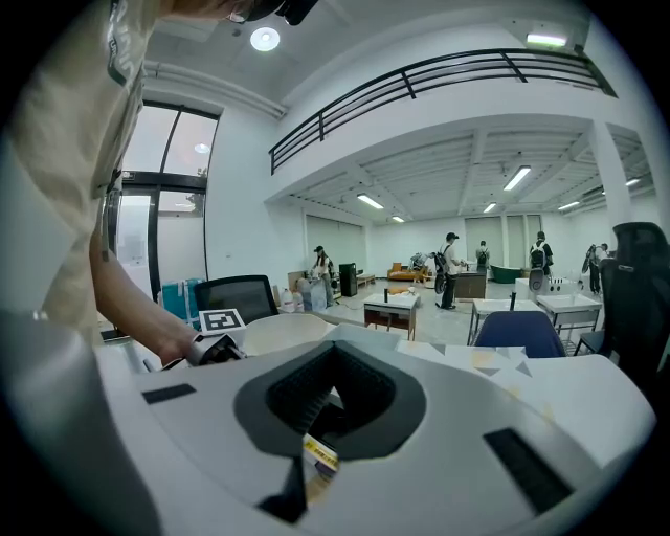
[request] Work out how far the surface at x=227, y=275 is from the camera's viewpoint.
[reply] Roughly 9 ft.
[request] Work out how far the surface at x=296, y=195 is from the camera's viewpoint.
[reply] Roughly 12 ft.
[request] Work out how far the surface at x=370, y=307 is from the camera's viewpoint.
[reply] Roughly 6 ft.
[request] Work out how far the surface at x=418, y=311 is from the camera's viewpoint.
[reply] Roughly 10 ft.
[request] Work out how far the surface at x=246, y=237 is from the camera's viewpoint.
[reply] Roughly 10 ft.
